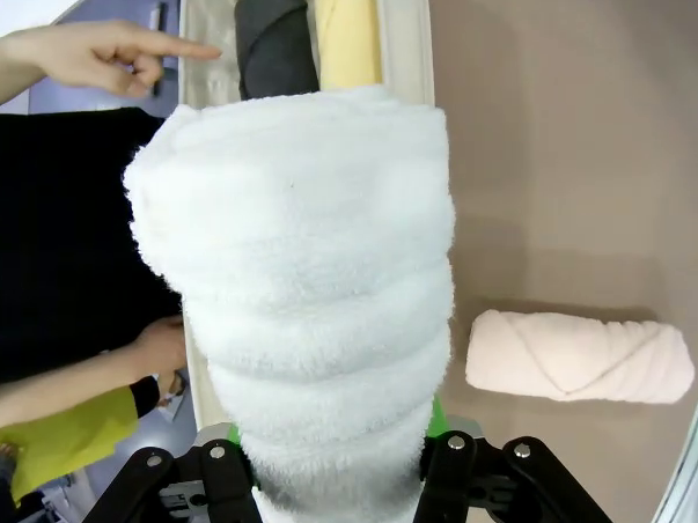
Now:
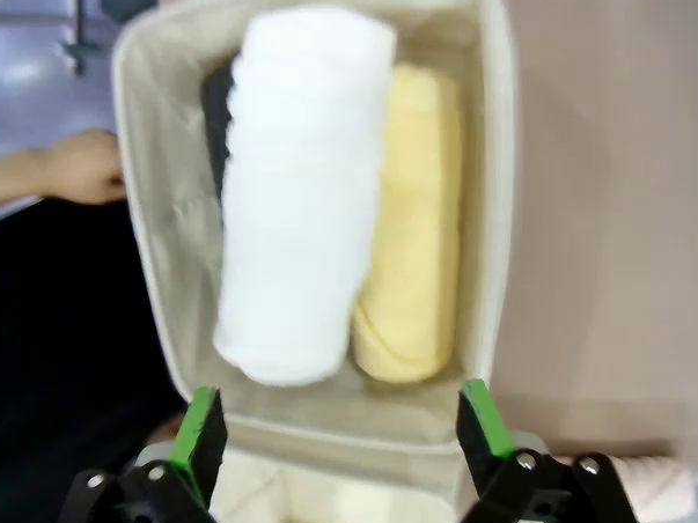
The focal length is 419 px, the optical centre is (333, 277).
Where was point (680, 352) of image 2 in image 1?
[634, 196]
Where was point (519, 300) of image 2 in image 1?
[461, 147]
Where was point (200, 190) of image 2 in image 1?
[229, 82]
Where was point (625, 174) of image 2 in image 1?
[532, 40]
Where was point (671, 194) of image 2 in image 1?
[578, 51]
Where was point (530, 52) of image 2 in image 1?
out of view
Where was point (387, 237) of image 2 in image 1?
[339, 74]
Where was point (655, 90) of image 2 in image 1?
out of view
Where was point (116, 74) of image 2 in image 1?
out of view
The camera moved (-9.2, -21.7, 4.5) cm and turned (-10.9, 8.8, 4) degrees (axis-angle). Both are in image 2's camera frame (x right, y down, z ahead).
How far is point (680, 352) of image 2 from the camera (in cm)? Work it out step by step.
Same point in image 1: (634, 196)
Lens distortion: too large to triangulate
Depth ≈ 27.6 cm
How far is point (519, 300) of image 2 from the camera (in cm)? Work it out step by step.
Same point in image 1: (461, 147)
Lens distortion: too large to triangulate
Depth ≈ 30.9 cm
